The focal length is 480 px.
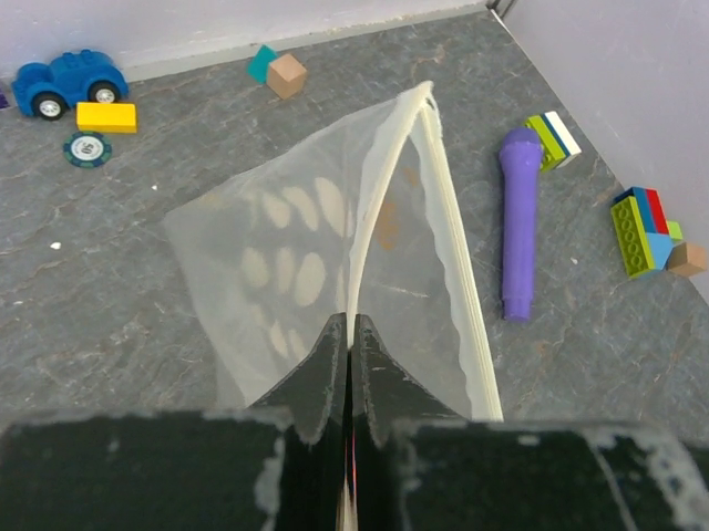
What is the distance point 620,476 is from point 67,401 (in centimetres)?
42.3

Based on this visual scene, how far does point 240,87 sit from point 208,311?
256 millimetres

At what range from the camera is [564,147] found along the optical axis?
22.80 inches

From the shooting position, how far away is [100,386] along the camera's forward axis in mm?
378

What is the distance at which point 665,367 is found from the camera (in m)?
0.536

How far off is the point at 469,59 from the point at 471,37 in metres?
0.043

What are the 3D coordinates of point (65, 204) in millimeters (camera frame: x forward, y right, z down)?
(423, -255, -54)

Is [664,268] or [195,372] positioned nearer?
[195,372]

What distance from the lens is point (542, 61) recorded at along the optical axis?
2.314ft

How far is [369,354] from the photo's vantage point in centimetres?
10.8

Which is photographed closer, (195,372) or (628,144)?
(195,372)

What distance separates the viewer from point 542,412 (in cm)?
47.3

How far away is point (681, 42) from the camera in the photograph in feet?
1.798

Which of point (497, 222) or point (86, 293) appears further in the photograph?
point (497, 222)

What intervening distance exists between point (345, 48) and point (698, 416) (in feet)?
1.934

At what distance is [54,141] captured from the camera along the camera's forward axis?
442 mm

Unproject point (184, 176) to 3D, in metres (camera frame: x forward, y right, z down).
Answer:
(0.464, -0.164, -0.086)
